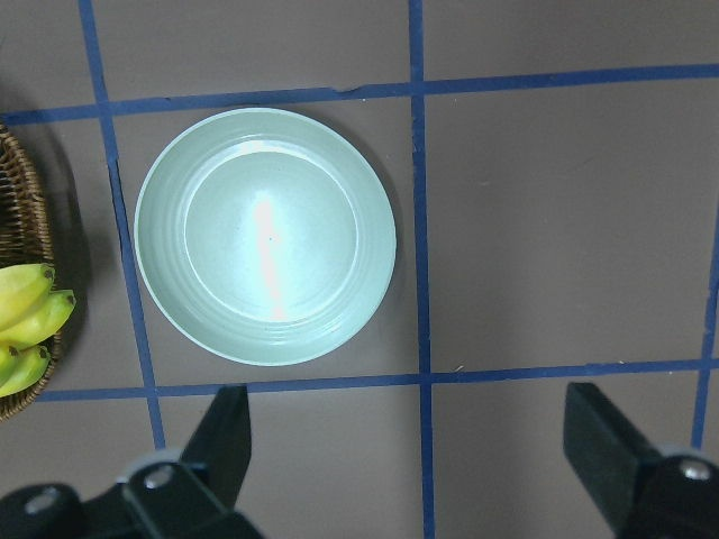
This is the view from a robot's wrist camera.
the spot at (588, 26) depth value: 0.38 m
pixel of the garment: no garment visible
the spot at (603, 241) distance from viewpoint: 0.42 m
